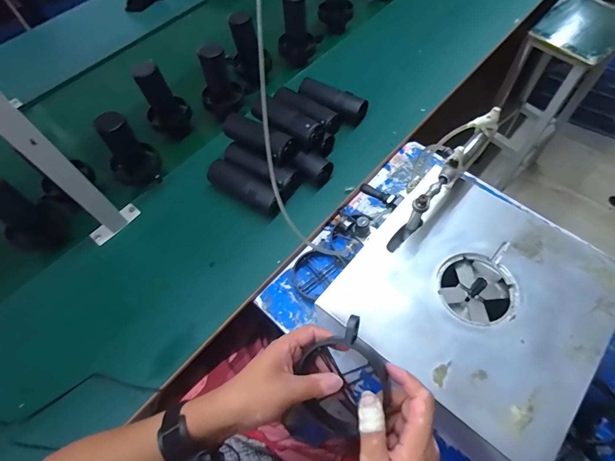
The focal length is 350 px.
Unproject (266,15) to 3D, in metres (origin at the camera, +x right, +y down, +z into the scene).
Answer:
(-0.145, -0.762, 1.248)

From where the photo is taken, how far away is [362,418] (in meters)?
0.338

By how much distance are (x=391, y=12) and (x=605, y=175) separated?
1.317 meters

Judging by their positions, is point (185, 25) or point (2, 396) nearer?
point (2, 396)

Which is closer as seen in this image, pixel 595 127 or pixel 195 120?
pixel 195 120

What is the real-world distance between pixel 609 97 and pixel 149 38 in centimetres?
195.5

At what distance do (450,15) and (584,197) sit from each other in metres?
1.099

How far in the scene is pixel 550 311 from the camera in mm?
435

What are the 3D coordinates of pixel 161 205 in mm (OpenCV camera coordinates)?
(-301, -51, 724)

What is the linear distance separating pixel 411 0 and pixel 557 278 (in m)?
0.989

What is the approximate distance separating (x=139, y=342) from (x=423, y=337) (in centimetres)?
46.3

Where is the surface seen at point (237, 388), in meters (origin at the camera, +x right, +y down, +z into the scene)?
(-0.072, 0.163, 0.358)

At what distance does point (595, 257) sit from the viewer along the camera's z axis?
1.528ft

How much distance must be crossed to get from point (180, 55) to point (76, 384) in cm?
104.5

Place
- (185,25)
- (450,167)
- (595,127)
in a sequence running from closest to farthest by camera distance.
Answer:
1. (450,167)
2. (185,25)
3. (595,127)

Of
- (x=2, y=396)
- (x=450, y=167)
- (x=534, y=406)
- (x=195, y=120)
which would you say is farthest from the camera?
(x=195, y=120)

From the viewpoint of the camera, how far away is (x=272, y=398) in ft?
1.152

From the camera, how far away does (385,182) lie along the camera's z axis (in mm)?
756

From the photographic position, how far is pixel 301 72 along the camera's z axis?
0.942 m

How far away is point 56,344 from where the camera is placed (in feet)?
1.968

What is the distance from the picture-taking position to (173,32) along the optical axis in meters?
1.128

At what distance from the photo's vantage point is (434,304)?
0.450m

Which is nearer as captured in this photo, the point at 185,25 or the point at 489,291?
the point at 489,291
